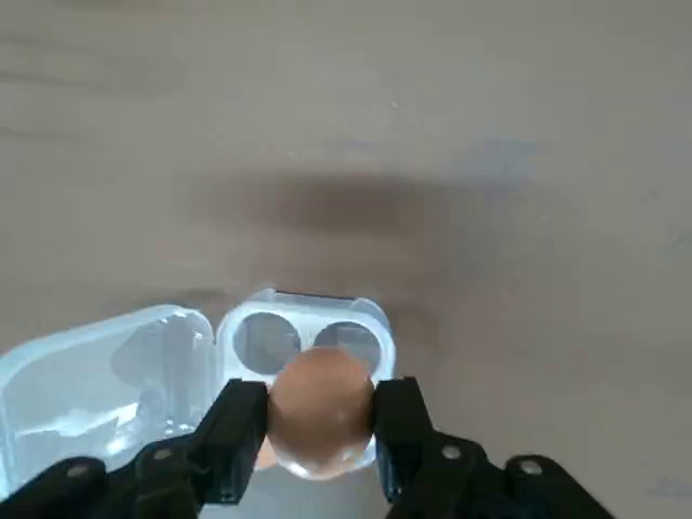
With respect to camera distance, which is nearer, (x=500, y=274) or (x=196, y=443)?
(x=196, y=443)

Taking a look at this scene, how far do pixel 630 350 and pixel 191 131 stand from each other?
304 mm

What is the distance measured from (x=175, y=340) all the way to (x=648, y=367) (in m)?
0.295

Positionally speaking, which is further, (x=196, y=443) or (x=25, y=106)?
(x=25, y=106)

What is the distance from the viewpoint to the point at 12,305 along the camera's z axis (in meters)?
0.281

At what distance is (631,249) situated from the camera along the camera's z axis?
0.249 m

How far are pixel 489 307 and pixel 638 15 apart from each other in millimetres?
176

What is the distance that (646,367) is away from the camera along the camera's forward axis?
267mm

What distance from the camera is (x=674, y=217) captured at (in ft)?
0.795

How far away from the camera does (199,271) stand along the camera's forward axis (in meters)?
0.267

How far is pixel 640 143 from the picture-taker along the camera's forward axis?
0.765ft

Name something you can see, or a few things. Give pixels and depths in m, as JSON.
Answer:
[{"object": "egg", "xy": [321, 409], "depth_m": 0.122}]

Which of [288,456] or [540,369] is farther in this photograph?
[540,369]

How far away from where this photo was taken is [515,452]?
28.9 cm

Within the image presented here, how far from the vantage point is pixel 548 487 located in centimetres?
8.3

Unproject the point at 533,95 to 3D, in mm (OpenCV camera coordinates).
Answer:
(102, -93, 230)

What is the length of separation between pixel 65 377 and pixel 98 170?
0.421ft

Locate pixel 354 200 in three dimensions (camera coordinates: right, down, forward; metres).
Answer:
(0.003, -0.038, 0.250)
